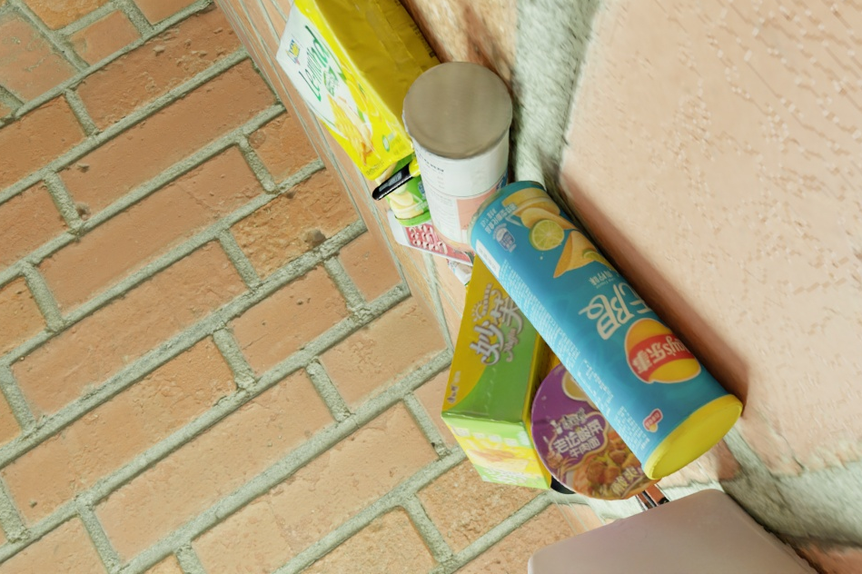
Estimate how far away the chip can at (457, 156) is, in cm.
64.1
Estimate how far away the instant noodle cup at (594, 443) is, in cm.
66.9
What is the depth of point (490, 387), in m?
0.714
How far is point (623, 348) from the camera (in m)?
0.515
